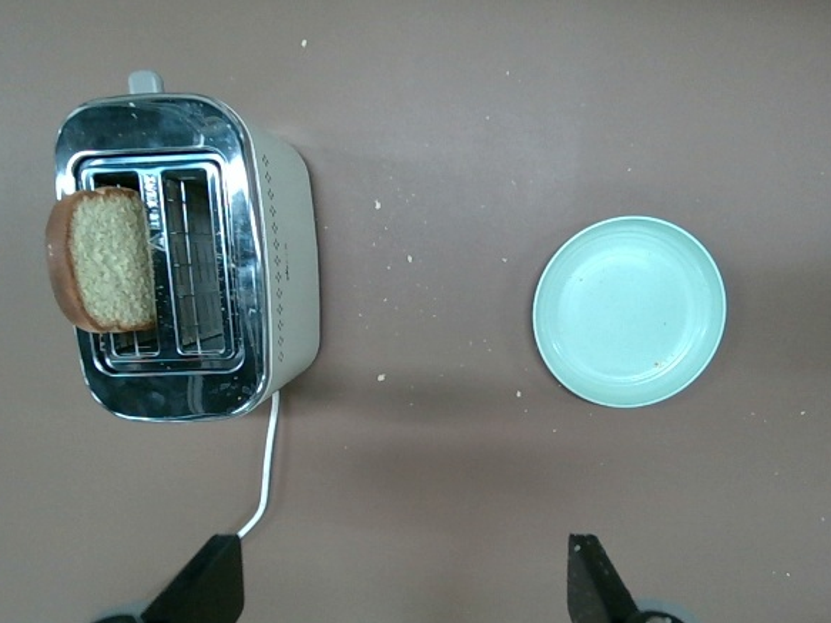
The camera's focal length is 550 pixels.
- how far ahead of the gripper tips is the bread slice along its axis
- 23.1 cm
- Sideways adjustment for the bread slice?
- left by 23.2 cm
